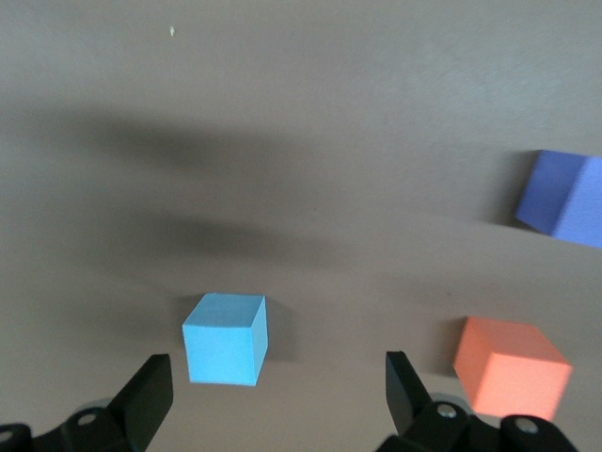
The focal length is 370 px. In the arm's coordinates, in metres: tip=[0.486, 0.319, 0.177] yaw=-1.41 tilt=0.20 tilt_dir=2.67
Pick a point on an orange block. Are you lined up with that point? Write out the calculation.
Orange block: pixel (513, 366)
Spot straight below the gripper: (312, 240)
Error right in the image ≈ 0.166 m
Error up in the image ≈ -0.084 m
Image right, in the arm's axes = (cos(yaw), sin(yaw)) = (cos(-1.41), sin(-1.41)) = (0.160, -0.987)
Image up, in the arm's axes = (-sin(yaw), cos(yaw)) = (0.987, 0.160)
Move = error right × image right + error up × image up = 0.166 × (0.160, -0.987) + (-0.084) × (0.987, 0.160) = (-0.056, -0.177) m
Goal = tip + move = (0.486, 0.319) + (-0.056, -0.177) = (0.430, 0.142) m
Length of the move = √((-0.056)² + (-0.177)²) = 0.186 m
Lined up (within 0.02 m)? 0.186 ≥ 0.02, so no
